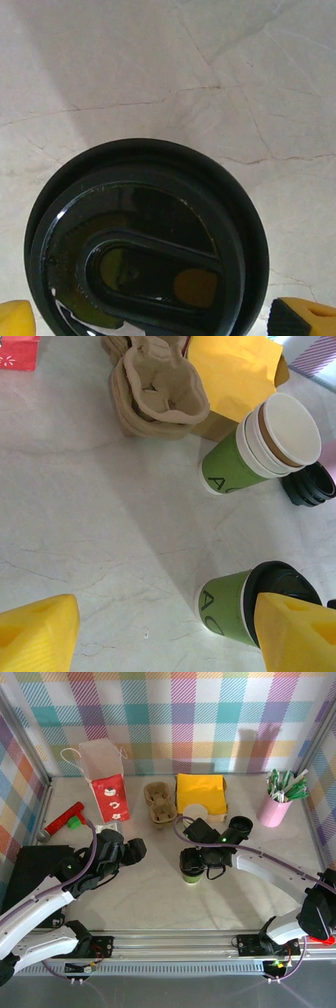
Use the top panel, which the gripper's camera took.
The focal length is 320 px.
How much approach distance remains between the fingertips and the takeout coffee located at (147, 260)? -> around 0.6 inches
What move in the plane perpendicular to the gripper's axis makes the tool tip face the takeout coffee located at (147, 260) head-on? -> 0.0 inches left / 0.3 inches up
